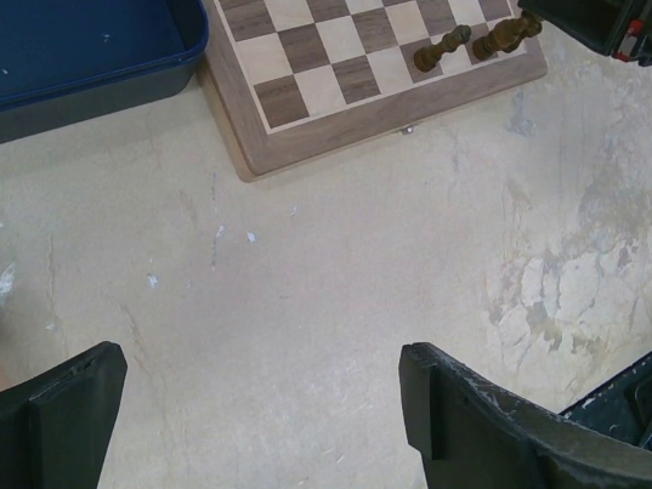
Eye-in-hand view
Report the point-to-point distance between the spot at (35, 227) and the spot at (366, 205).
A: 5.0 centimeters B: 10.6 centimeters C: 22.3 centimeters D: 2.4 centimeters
C
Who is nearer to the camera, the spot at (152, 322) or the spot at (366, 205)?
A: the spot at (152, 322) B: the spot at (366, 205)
A
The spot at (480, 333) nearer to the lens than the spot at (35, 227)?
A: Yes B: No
B
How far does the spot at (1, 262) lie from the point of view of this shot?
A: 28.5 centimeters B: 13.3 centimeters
A
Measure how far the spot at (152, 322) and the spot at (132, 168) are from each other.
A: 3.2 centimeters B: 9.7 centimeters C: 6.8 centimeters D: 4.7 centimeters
B
